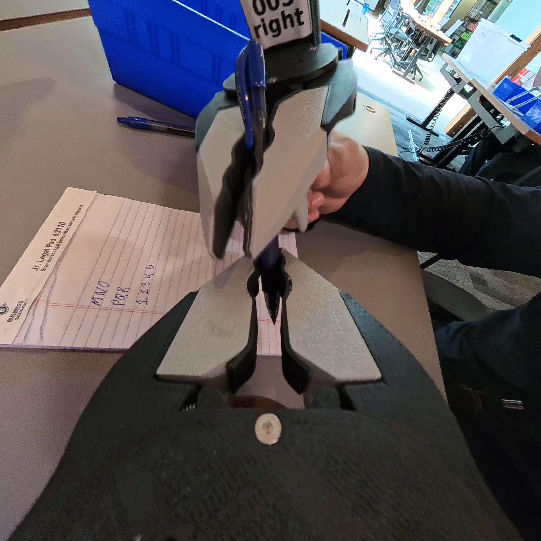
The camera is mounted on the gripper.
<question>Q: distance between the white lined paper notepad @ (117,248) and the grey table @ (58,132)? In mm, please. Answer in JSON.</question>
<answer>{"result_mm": 151}</answer>
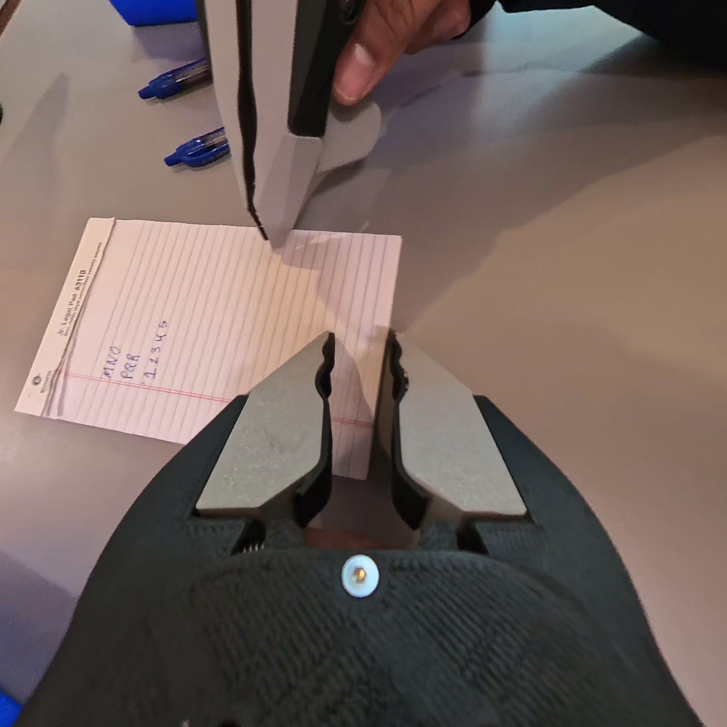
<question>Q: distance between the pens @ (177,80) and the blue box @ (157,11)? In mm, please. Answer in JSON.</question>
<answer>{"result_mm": 76}</answer>
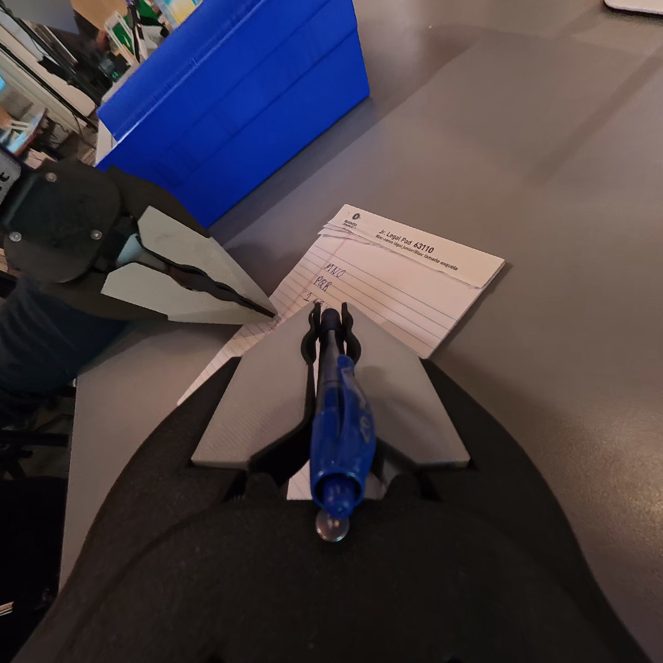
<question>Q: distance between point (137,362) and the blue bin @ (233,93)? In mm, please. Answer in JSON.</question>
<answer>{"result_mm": 255}</answer>
